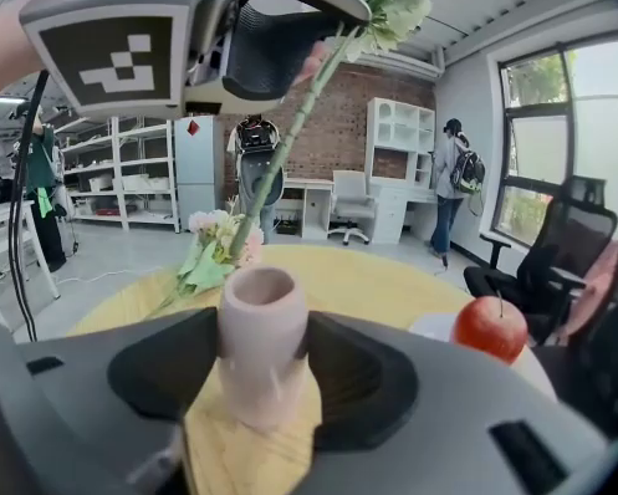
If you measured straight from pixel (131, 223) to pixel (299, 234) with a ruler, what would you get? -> 2.73 m
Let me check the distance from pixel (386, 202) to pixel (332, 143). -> 1.10 m
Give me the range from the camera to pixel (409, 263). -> 2.02 m
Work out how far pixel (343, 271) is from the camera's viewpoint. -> 0.37 m
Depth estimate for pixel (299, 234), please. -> 2.47 m
